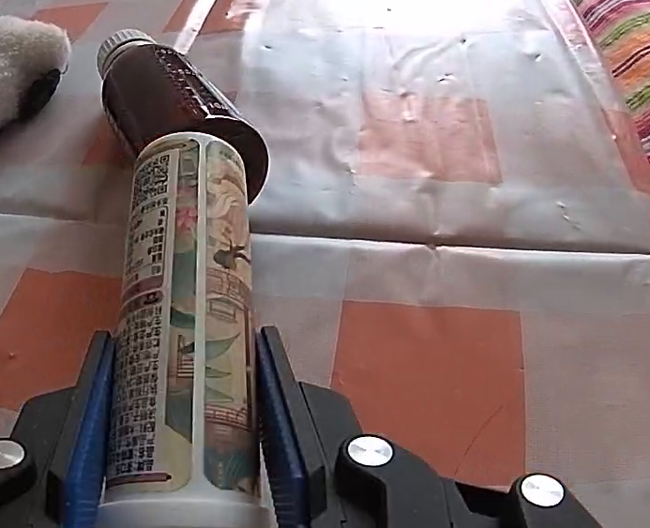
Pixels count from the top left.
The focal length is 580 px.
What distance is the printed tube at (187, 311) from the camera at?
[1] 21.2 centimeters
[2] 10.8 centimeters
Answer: [2]
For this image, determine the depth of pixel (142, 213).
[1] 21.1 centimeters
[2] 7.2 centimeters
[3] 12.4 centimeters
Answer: [3]
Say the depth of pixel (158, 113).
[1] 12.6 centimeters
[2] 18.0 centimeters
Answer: [2]
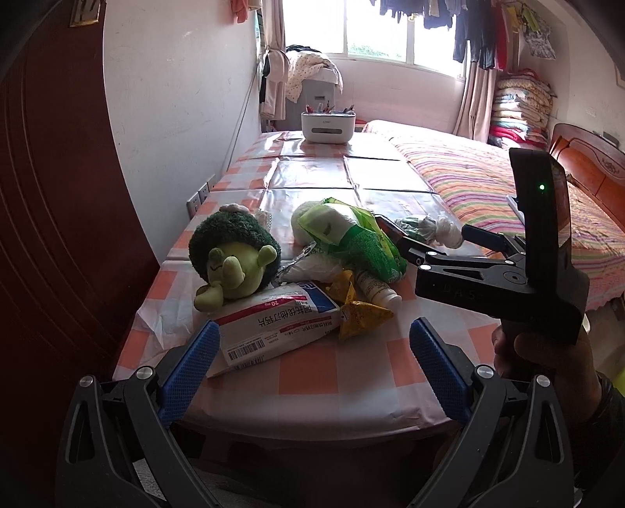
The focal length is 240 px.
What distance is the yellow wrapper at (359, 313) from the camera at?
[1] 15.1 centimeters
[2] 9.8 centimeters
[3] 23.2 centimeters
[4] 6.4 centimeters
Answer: [3]
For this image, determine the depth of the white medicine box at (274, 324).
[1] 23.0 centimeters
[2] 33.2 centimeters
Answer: [1]
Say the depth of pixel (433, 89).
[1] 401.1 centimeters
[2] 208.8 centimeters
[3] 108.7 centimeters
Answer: [2]
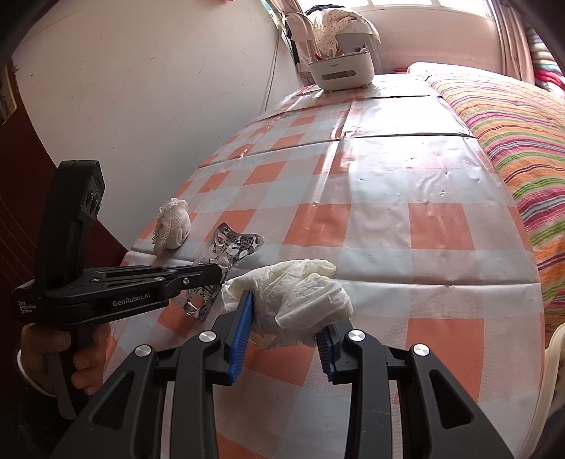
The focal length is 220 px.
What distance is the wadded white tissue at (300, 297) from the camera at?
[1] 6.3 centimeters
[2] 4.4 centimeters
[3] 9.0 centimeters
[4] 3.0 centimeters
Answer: [3]
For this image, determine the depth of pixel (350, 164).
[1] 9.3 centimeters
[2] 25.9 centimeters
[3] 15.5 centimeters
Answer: [2]
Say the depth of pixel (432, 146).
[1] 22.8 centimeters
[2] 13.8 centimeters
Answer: [1]
